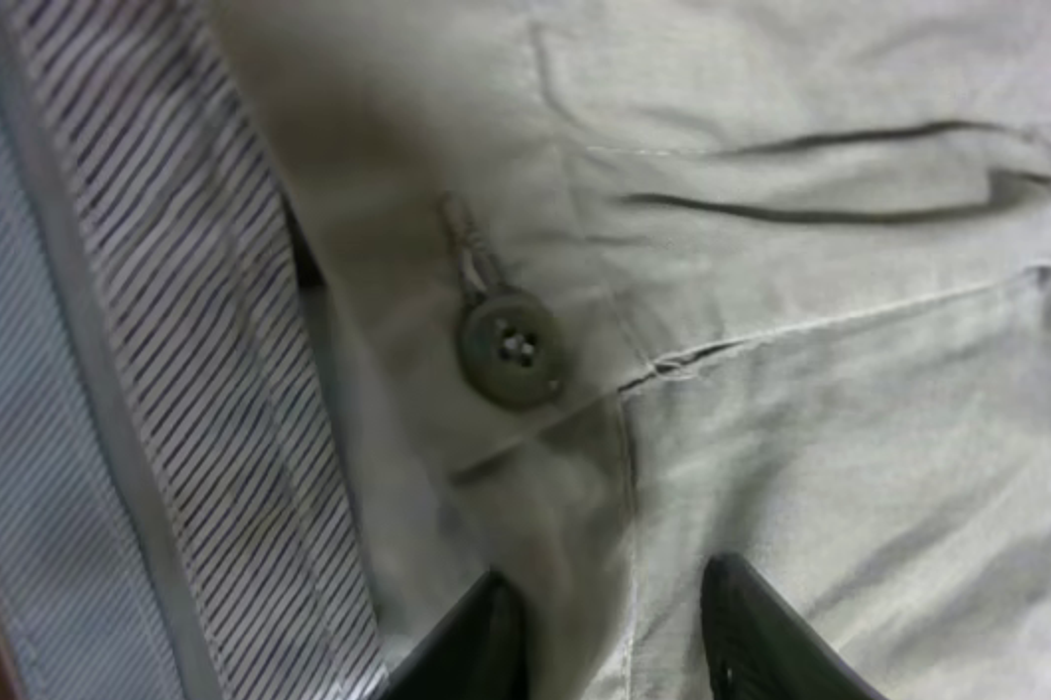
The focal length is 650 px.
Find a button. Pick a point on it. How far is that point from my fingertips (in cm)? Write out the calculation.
Where the fingertips would meet: at (614, 585), depth ≈ 9.5 cm
Button: at (512, 359), depth ≈ 9.2 cm
Ahead = object depth − fingertip depth = 9.2 − 9.5 = -0.3 cm
Right of the fingertips ≈ -1.5 cm
Down from the fingertips ≈ -3.3 cm
Straight-line distance = √(ahead² + right² + down²) = √((-0.3)² + (-1.5)² + (-3.3)²) = 3.6 cm
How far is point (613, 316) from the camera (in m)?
0.098
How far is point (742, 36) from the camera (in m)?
0.100
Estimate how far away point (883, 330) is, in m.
0.121
